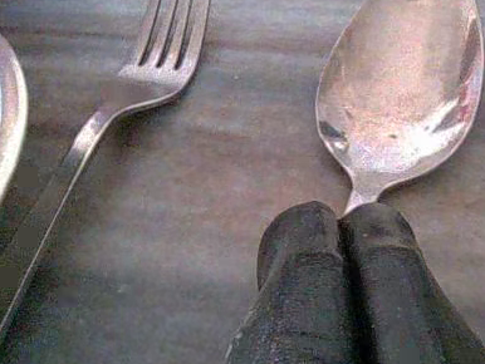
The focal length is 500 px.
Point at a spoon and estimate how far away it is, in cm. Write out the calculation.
Pixel: (402, 69)
Endpoints: (316, 109), (484, 49)
Size in the image = sqrt((484 - 316)^2 + (109 - 49)^2) = 178 px
True size ≈ 4.9 cm
Depth = focal length * true size / size in the image = 500 * 4.9 / 178 = 13.8 cm
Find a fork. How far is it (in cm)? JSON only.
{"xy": [137, 94], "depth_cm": 13.2}
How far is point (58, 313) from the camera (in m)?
0.096
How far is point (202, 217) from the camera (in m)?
0.108
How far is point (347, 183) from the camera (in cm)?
12.0
